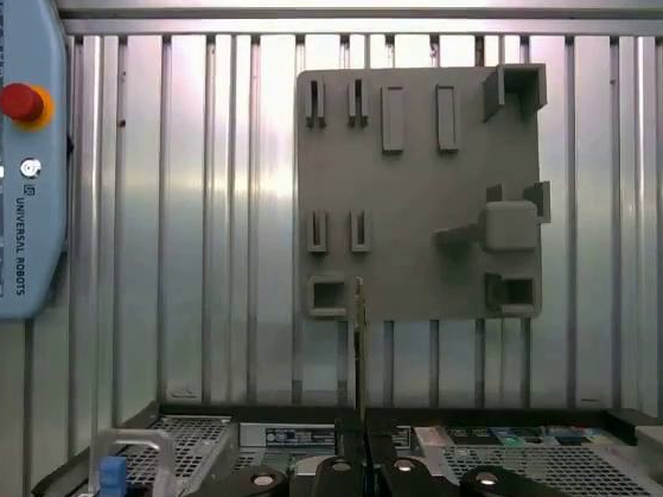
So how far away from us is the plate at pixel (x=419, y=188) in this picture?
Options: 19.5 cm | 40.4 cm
40.4 cm
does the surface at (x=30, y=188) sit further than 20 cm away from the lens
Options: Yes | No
Yes
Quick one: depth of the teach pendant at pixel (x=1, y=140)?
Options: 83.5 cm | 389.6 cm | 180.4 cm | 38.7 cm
38.7 cm
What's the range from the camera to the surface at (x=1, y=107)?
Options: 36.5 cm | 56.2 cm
36.5 cm
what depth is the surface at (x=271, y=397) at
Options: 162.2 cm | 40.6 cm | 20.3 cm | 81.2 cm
40.6 cm
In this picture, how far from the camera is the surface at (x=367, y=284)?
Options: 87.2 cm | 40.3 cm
40.3 cm
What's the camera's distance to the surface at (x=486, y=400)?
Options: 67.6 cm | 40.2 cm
40.2 cm
